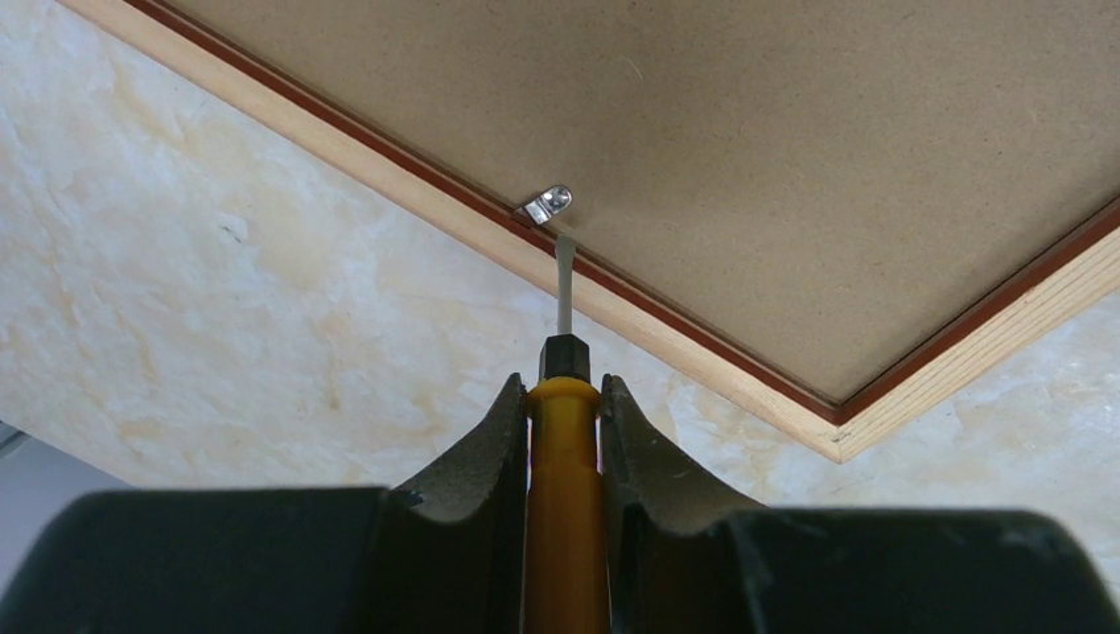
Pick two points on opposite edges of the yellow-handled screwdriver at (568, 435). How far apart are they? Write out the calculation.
True size ≈ 1.4 cm
Edges: (530, 435), (596, 435)
Apparent size = 596 − 530 = 66 px
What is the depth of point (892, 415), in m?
0.18
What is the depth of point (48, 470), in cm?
50.1
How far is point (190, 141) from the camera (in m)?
0.23
